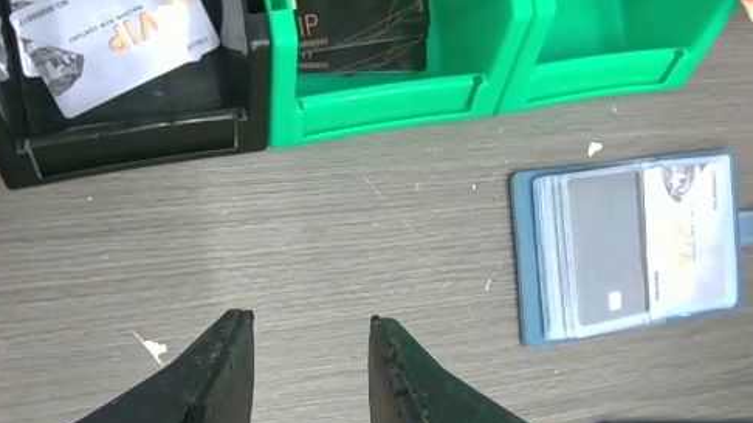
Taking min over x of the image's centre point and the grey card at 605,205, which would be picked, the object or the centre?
the centre
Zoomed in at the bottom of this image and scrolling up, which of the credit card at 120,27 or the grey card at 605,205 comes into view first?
the grey card
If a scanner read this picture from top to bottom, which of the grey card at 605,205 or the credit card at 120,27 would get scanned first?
the credit card
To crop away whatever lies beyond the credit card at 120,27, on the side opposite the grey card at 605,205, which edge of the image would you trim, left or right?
left
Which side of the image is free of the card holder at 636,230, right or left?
left
